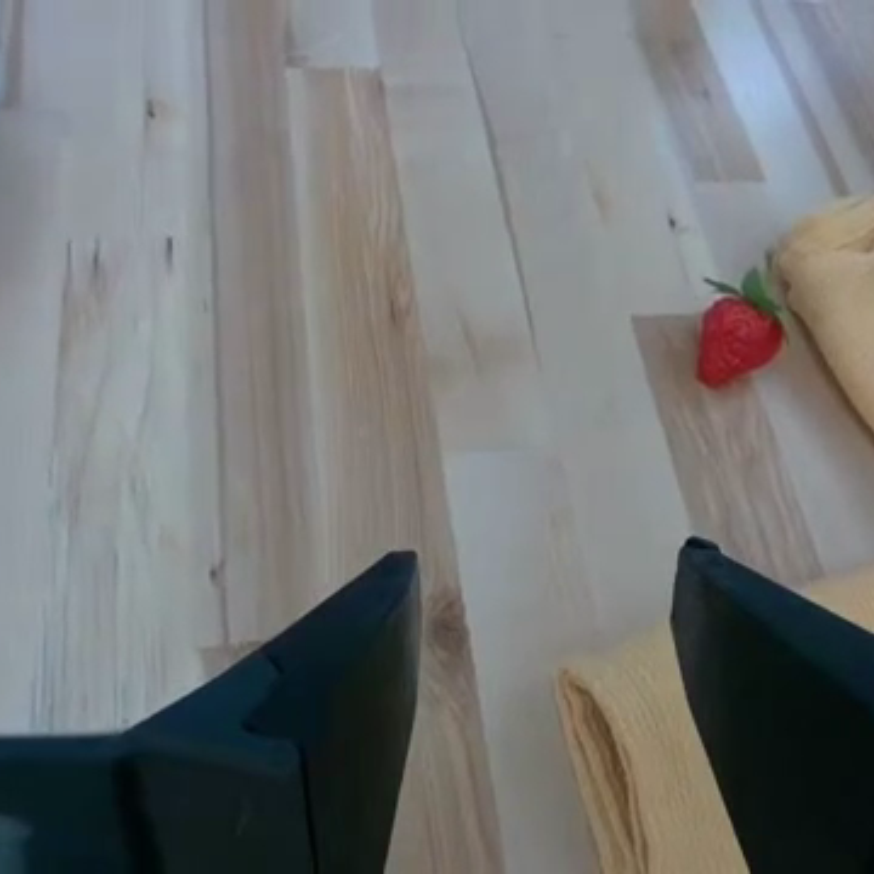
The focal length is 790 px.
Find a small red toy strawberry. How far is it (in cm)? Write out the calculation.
Location: (744, 328)
Endpoints: (703, 335), (779, 318)
Size in the image = sqrt((779 - 703)^2 + (335 - 318)^2) = 78 px
Actual size: about 2.8 cm
Depth = focal length * actual size / size in the image = 790 * 2.8 / 78 = 28.4 cm
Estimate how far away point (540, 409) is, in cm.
29.9
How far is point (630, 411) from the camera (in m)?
0.305
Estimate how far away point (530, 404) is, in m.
0.299
